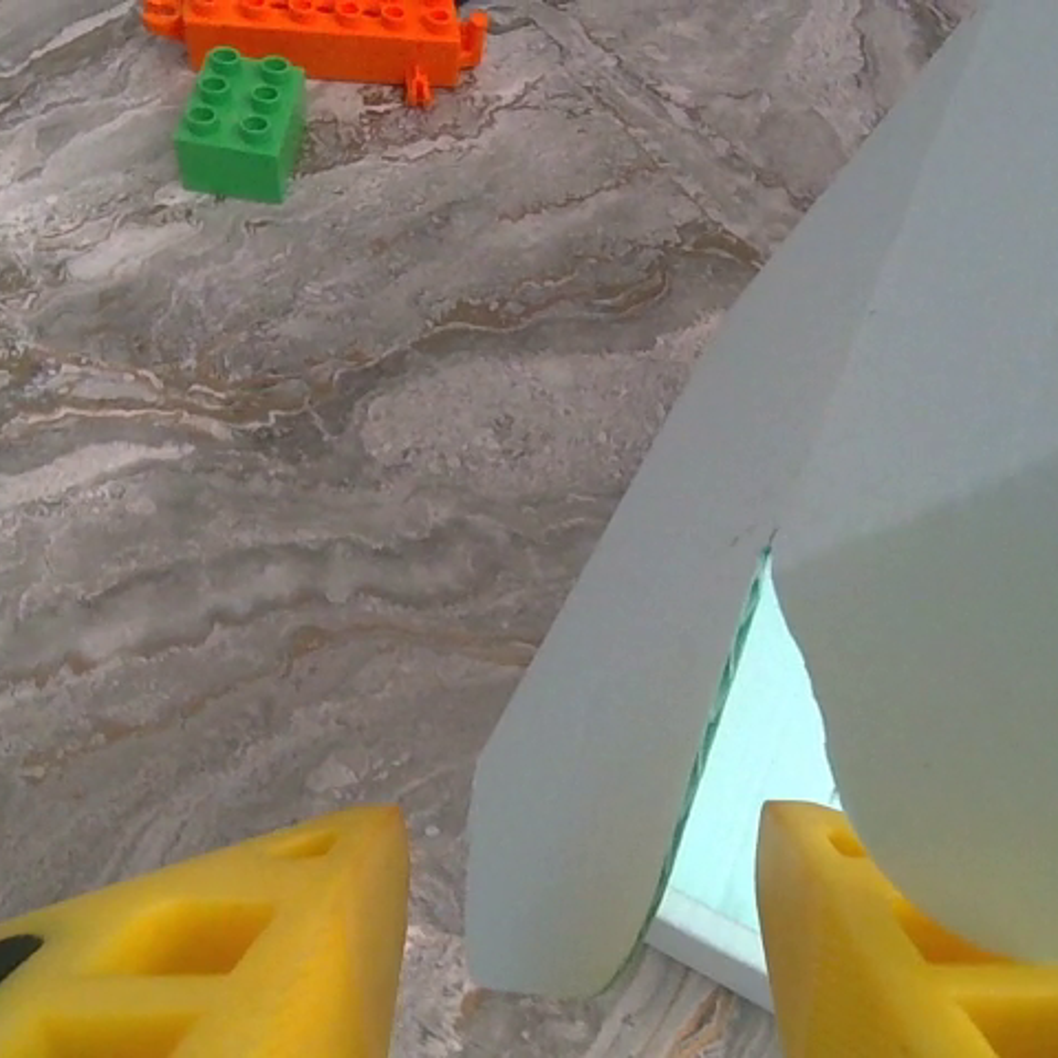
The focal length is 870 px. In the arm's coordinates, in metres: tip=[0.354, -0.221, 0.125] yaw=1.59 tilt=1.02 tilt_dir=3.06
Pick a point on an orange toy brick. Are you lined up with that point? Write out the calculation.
Orange toy brick: at (417, 45)
Going straight down, the gripper lands at: (497, 966)
Gap right in the picture ≈ -0.047 m
Gap up in the picture ≈ 0.298 m
Picture right, in the arm's axes = (cos(yaw), sin(yaw)) = (cos(1.59), sin(1.59)) = (-0.019, 1.000)
Picture up, in the arm's axes = (-sin(yaw), cos(yaw)) = (-1.000, -0.019)
Move = gap right × picture right + gap up × picture up = -0.047 × (-0.019, 1.000) + 0.298 × (-1.000, -0.019) = (-0.297, -0.053) m
Goal = tip + move = (0.354, -0.221) + (-0.297, -0.053) = (0.057, -0.274) m
Length of the move = √((-0.297)² + (-0.053)²) = 0.302 m
Lined up (within 0.02 m)? 0.302 ≥ 0.02, so no
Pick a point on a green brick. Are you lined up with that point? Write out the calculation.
Green brick: at (241, 122)
Going straight down, the gripper lands at: (497, 966)
Gap right in the picture ≈ -0.095 m
Gap up in the picture ≈ 0.230 m
Picture right, in the arm's axes = (cos(yaw), sin(yaw)) = (cos(1.59), sin(1.59)) = (-0.019, 1.000)
Picture up, in the arm's axes = (-sin(yaw), cos(yaw)) = (-1.000, -0.019)
Move = gap right × picture right + gap up × picture up = -0.095 × (-0.019, 1.000) + 0.230 × (-1.000, -0.019) = (-0.228, -0.099) m
Goal = tip + move = (0.354, -0.221) + (-0.228, -0.099) = (0.126, -0.320) m
Length of the move = √((-0.228)² + (-0.099)²) = 0.249 m
Lined up (within 0.02 m)? 0.249 ≥ 0.02, so no
